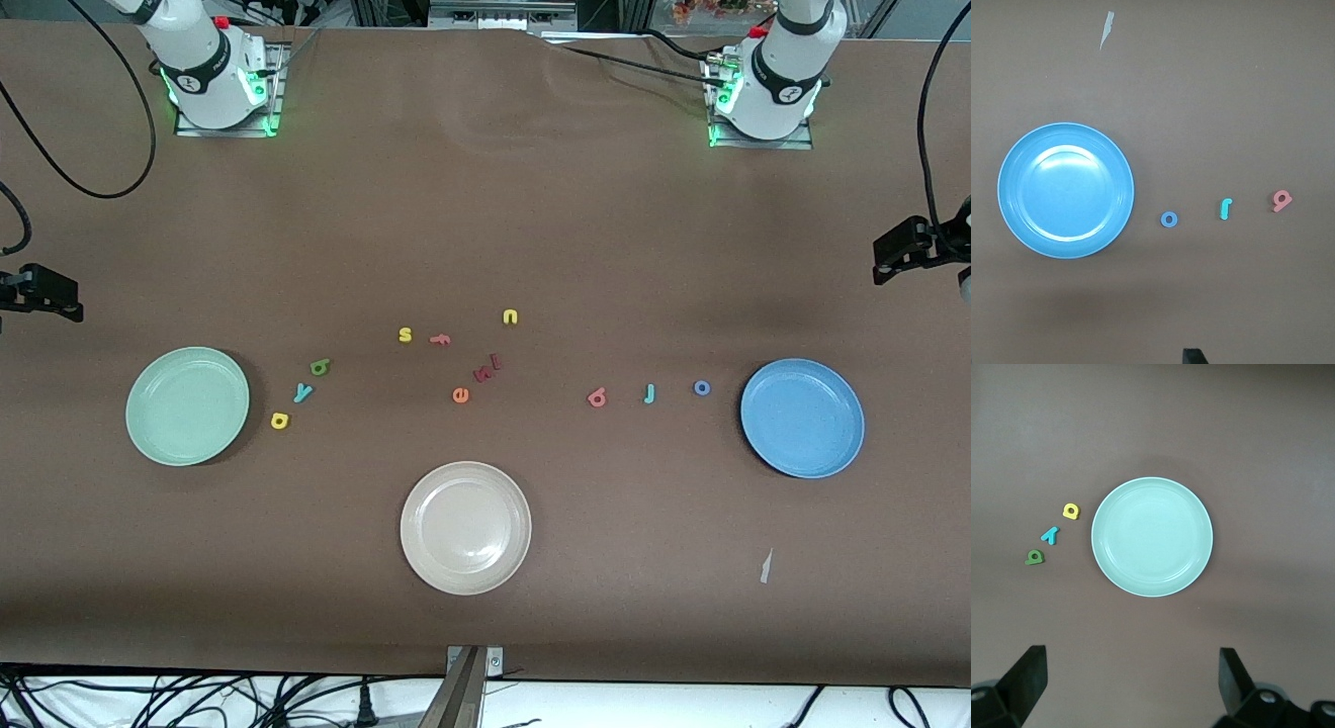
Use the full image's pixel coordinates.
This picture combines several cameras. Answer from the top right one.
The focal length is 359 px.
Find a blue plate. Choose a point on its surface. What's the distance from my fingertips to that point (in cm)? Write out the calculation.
Where the fingertips would meet: at (1078, 356), depth ≈ 16.4 cm
Blue plate: at (1065, 189), depth ≈ 53.7 cm
Forward = object depth - fingertip depth = 53.7 - 16.4 = 37.3 cm
Right of the fingertips ≈ -4.2 cm
Down from the fingertips ≈ -10.9 cm
Total distance = √(forward² + right² + down²) = √(37.3² + (-4.2)² + (-10.9)²) = 39.1 cm
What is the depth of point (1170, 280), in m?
0.56
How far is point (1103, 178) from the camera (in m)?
0.54
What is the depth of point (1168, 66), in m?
0.52
